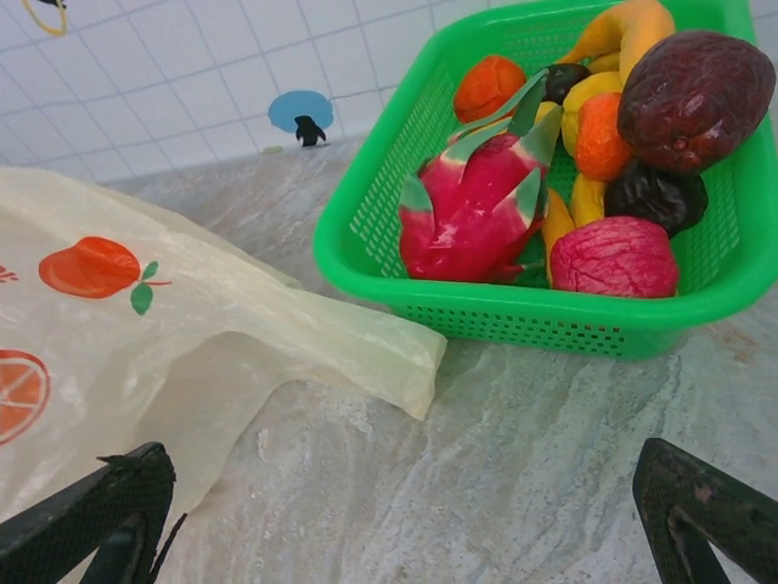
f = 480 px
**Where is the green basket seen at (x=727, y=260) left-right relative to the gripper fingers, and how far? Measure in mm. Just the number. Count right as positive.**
170

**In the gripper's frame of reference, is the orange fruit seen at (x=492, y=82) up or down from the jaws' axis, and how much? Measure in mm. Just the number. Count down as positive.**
-56

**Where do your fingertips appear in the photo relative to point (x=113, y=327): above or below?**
below

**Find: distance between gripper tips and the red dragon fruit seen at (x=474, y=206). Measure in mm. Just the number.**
229

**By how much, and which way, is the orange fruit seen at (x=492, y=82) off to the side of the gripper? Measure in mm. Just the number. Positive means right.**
86

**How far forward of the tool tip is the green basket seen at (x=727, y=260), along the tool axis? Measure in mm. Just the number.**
160

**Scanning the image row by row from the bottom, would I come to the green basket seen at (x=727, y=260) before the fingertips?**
no

